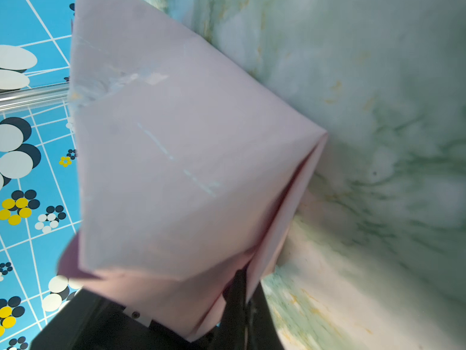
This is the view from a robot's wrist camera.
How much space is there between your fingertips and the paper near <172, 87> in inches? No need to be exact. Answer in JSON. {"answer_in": 3}
